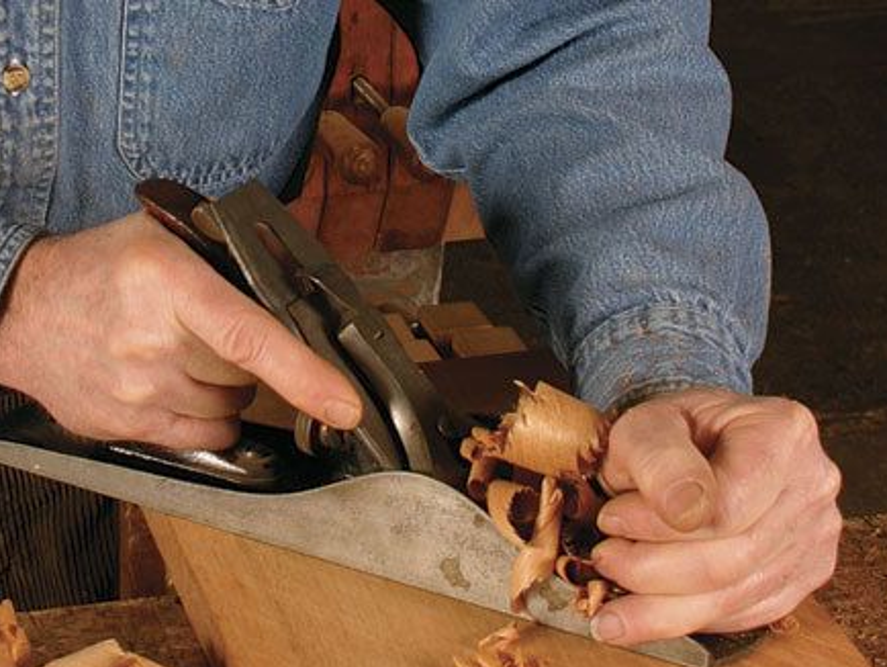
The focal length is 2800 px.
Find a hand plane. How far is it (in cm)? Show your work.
Pixel: (319, 463)
Opposite edges: (142, 199), (712, 665)
Span in pixels = sqrt((712 - 142)^2 + (665 - 199)^2) = 736 px
Physical span: about 32.8 cm
Depth = focal length * physical span / span in pixels = 2800 * 32.8 / 736 = 124.8 cm
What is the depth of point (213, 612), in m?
1.177
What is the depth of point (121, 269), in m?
1.197
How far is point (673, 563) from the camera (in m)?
1.150
